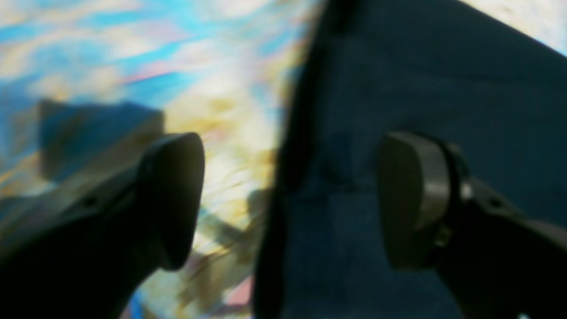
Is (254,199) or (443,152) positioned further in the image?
(254,199)

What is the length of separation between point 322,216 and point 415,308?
8.9cm

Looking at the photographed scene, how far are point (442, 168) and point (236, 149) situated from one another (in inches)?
3.79

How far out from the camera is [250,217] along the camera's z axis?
0.521 feet

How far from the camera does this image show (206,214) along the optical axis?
154mm

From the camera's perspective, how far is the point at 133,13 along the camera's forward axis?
0.132 metres

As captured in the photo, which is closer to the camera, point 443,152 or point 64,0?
point 443,152

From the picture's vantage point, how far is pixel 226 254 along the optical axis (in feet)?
0.526

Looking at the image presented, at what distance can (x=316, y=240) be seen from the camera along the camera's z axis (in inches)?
6.70

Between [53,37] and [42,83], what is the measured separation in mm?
18

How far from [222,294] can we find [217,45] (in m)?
0.120

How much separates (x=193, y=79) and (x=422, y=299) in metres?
0.180

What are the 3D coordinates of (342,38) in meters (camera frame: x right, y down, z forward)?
(0.028, -0.057, 0.153)

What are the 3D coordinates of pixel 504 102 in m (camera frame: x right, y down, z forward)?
(0.129, -0.033, 0.182)

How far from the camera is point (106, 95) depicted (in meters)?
0.136

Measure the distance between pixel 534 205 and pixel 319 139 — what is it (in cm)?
13.5

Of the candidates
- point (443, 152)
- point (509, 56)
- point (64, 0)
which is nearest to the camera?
point (443, 152)

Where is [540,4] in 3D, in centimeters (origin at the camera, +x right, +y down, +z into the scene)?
(14.5, -8.8, 17.7)

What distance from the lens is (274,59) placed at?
14.6cm

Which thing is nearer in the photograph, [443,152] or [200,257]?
[443,152]

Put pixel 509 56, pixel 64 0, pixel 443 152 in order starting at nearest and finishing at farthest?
pixel 443 152 < pixel 64 0 < pixel 509 56

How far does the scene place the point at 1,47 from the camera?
127 millimetres

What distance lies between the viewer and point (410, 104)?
0.164 m
